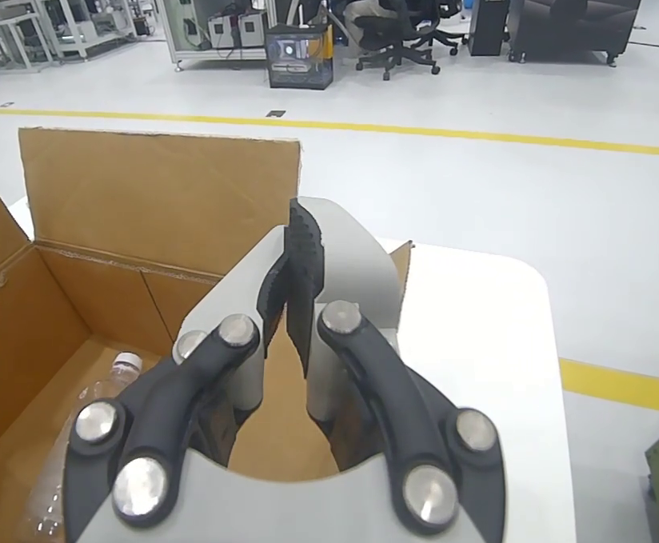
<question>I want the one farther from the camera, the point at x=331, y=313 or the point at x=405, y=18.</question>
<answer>the point at x=405, y=18</answer>
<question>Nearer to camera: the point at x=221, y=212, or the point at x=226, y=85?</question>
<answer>the point at x=221, y=212</answer>
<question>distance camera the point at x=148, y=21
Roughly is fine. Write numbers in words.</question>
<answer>sixteen feet</answer>
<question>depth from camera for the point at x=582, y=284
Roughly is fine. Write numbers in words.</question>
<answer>four feet</answer>
